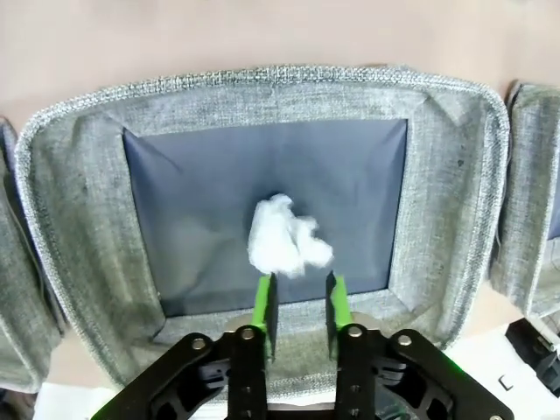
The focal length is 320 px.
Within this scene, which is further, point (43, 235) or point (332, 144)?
point (332, 144)

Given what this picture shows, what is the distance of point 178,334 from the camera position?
26.0 cm

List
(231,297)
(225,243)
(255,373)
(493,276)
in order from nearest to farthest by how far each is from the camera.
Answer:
(255,373)
(225,243)
(231,297)
(493,276)

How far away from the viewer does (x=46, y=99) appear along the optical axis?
178mm

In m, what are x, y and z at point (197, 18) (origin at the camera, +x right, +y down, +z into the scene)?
(-0.058, -0.131, 0.179)

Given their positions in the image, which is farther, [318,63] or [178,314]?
[178,314]

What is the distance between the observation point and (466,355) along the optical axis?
49.8cm

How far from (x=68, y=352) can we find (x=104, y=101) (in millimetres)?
293

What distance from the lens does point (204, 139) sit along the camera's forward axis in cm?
20.5

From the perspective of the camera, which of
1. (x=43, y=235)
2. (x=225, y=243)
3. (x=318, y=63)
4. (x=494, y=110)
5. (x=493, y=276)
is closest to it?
(x=43, y=235)

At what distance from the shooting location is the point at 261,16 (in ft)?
0.608

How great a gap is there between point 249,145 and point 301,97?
0.048 metres

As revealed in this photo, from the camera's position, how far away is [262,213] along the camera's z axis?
0.727 ft

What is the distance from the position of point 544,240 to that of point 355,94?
20.4cm

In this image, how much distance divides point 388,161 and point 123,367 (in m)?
0.260

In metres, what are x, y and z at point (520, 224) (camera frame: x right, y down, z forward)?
(0.216, 0.009, 0.233)

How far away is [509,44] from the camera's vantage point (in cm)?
21.1

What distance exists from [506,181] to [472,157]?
9.6 centimetres

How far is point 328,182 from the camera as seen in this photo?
0.233 m

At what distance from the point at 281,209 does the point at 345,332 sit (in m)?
0.126

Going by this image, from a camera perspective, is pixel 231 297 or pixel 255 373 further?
pixel 231 297

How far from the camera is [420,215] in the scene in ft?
0.809

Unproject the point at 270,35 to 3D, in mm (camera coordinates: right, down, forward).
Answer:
(-8, -121, 191)
